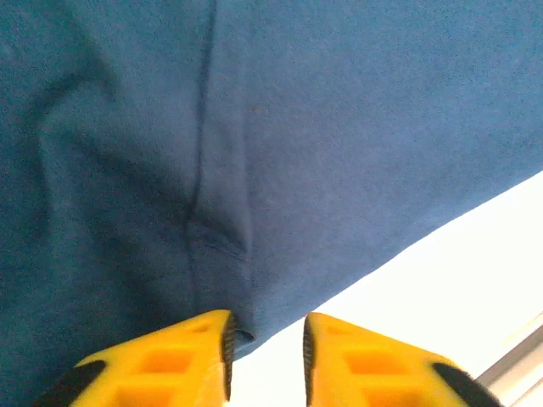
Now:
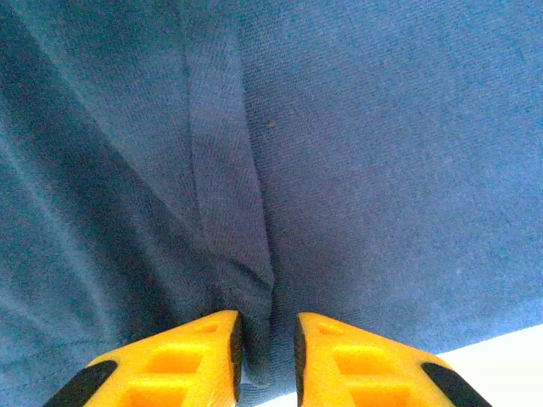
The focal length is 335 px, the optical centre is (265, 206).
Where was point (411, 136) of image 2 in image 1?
[340, 117]
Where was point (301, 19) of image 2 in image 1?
[269, 36]
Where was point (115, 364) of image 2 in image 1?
on the gripper
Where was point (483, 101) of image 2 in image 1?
[375, 94]
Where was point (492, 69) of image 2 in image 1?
[377, 75]
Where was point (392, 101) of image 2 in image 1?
[327, 93]
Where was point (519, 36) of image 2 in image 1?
[387, 56]
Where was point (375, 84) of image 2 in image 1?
[316, 82]
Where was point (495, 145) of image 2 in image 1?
[385, 121]
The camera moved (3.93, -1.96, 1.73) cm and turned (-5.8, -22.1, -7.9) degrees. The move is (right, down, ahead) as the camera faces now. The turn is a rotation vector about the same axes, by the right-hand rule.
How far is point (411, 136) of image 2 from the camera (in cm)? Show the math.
Same point in image 1: (340, 117)
Lens distortion: small
Corrected for the turn = (340, 117) rotated by (5.8, 22.1, 7.9) degrees = (521, 82)
Shift in x = 521 - 411 = 110 px
Pixels from centre = 521 - 265 = 256 px
Depth = (focal length · move right - pixels from centre · move ahead) / shift = (335 · 3.93 - 256 · 1.73) / 110 = (1316.55 - 442.88) / 110 = 873.67 / 110 = 7.9 cm
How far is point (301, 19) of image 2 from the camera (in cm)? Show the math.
Same point in image 1: (269, 36)
Lens distortion: small
Corrected for the turn = (269, 36) rotated by (5.8, 22.1, 7.9) degrees = (442, -18)
Shift in x = 442 - 301 = 141 px
Pixels from centre = 442 - 265 = 177 px
Depth = (focal length · move right - pixels from centre · move ahead) / shift = (335 · 3.93 - 177 · 1.73) / 141 = (1316.55 - 306.21) / 141 = 1010.34 / 141 = 7.2 cm
